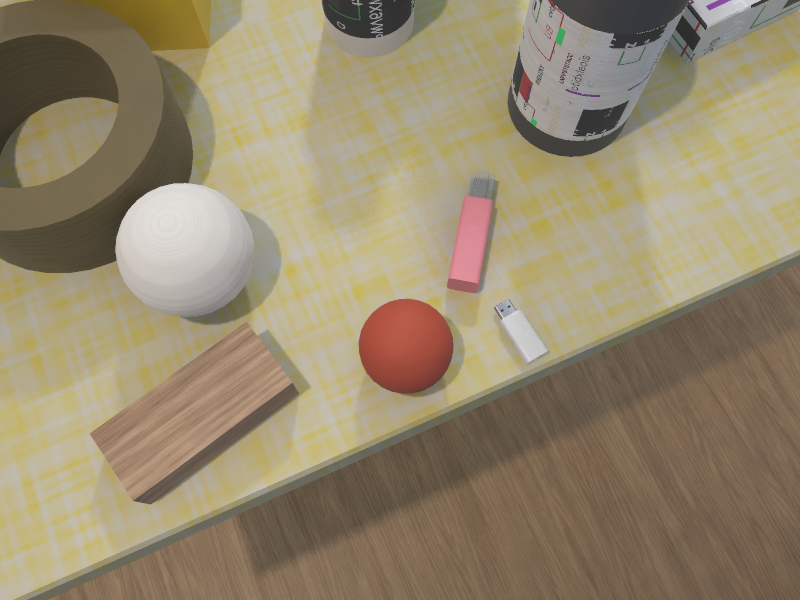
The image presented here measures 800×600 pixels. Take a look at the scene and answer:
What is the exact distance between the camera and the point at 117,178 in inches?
12.09

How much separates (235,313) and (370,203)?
8.2 centimetres

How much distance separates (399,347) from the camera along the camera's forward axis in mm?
293

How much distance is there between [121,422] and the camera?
301 mm

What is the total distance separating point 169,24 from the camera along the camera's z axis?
0.367 metres

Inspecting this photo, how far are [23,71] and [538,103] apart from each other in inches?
9.44

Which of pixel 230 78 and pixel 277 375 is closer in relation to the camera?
pixel 277 375

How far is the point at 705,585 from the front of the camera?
884mm

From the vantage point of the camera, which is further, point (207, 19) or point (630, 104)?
point (207, 19)

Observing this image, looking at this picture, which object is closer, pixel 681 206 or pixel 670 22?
pixel 670 22

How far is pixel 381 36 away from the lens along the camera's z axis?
0.369 m

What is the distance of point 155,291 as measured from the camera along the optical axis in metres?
0.297

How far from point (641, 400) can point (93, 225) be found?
2.607 feet

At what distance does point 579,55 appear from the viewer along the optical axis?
295 mm

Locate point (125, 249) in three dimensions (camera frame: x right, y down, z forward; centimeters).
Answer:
(-10.9, -2.0, 29.6)

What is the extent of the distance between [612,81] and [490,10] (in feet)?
0.373

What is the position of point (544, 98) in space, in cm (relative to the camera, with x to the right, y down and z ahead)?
(6.4, -8.9, 33.1)
